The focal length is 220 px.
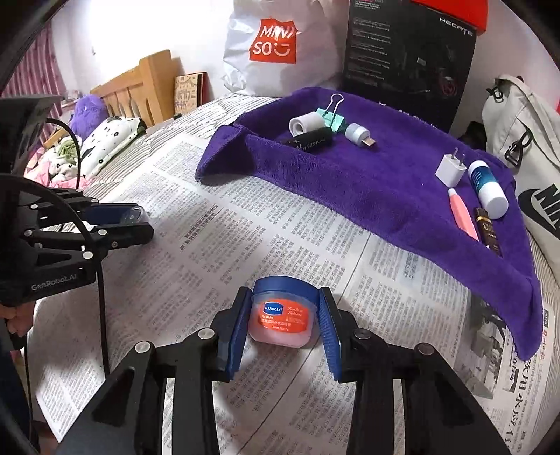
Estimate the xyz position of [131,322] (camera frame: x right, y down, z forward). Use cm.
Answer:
(-10.1, 5.6, 10.8)

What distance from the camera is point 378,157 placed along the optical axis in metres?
0.21

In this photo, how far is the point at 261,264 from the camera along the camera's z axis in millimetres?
141

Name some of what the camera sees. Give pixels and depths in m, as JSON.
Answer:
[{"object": "blue lid", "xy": [286, 285], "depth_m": 0.109}, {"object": "newspaper", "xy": [217, 245], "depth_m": 0.150}]

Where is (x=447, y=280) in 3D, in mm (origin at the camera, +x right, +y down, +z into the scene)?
(125, 32, 129)

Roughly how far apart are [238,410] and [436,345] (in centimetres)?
12.7

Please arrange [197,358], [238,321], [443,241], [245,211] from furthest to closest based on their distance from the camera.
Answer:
1. [245,211]
2. [443,241]
3. [238,321]
4. [197,358]

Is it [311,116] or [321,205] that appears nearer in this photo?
[321,205]

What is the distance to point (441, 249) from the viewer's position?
0.12m

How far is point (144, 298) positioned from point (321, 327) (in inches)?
4.58

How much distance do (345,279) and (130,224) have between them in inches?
6.28

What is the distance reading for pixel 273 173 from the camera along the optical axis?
7.06 inches

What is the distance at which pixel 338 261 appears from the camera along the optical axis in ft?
0.47

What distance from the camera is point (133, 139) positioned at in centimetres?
78.0

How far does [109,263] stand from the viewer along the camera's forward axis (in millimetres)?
135

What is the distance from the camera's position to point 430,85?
0.21m

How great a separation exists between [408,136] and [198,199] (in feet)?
0.91

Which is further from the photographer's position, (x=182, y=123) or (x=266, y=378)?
(x=182, y=123)
